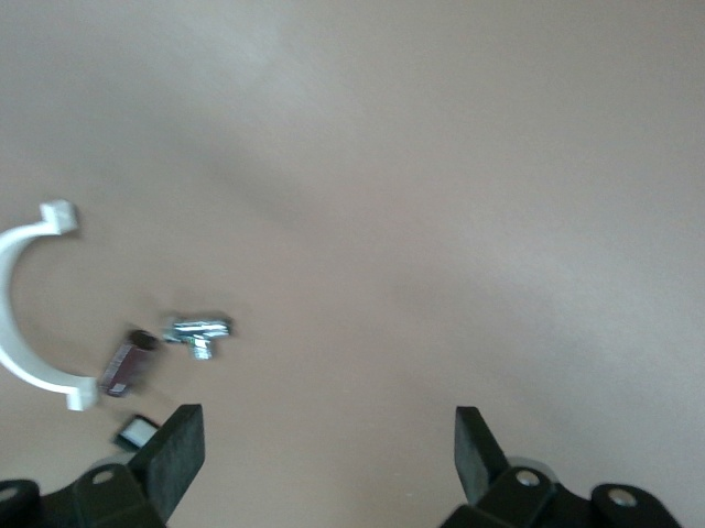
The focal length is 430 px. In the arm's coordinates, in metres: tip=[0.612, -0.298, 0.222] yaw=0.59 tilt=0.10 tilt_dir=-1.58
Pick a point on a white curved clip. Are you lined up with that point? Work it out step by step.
White curved clip: at (8, 343)
Going straight down, the gripper lands at: (358, 295)
Offset right in the image: about -0.341 m
Offset up in the image: about -0.044 m
Image right, in the arm's axes = (cos(yaw), sin(yaw)) = (cos(0.59), sin(0.59)) = (0.831, 0.556)
Image up, in the arm's axes = (-sin(yaw), cos(yaw)) = (-0.556, 0.831)
Move = offset right * image right + offset up * image up = -0.341 * (0.831, 0.556) + (-0.044) * (-0.556, 0.831) = (-0.259, -0.226) m
Target = tip + move = (0.612, -0.298) + (-0.259, -0.226) = (0.353, -0.524) m
Distance to move = sqrt((-0.259)^2 + (-0.226)^2) = 0.344 m
Lined up (within 0.02 m)? 0.344 >= 0.02, so no
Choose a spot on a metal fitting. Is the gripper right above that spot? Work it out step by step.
Metal fitting: at (198, 330)
Going straight down, the gripper lands at: (358, 295)
Offset right in the image: about -0.145 m
Offset up in the image: about -0.028 m
Image right, in the arm's axes = (cos(yaw), sin(yaw)) = (cos(0.59), sin(0.59)) = (0.831, 0.556)
Image up, in the arm's axes = (-sin(yaw), cos(yaw)) = (-0.556, 0.831)
Move = offset right * image right + offset up * image up = -0.145 * (0.831, 0.556) + (-0.028) * (-0.556, 0.831) = (-0.105, -0.104) m
Target = tip + move = (0.612, -0.298) + (-0.105, -0.104) = (0.507, -0.402) m
Distance to move = sqrt((-0.105)^2 + (-0.104)^2) = 0.148 m
Lined up (within 0.02 m)? 0.148 >= 0.02, so no
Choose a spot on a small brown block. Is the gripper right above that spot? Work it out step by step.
Small brown block: at (128, 363)
Going straight down, the gripper lands at: (358, 295)
Offset right in the image: about -0.213 m
Offset up in the image: about -0.058 m
Image right, in the arm's axes = (cos(yaw), sin(yaw)) = (cos(0.59), sin(0.59)) = (0.831, 0.556)
Image up, in the arm's axes = (-sin(yaw), cos(yaw)) = (-0.556, 0.831)
Move = offset right * image right + offset up * image up = -0.213 * (0.831, 0.556) + (-0.058) * (-0.556, 0.831) = (-0.145, -0.167) m
Target = tip + move = (0.612, -0.298) + (-0.145, -0.167) = (0.467, -0.465) m
Distance to move = sqrt((-0.145)^2 + (-0.167)^2) = 0.221 m
Lined up (within 0.02 m)? 0.221 >= 0.02, so no
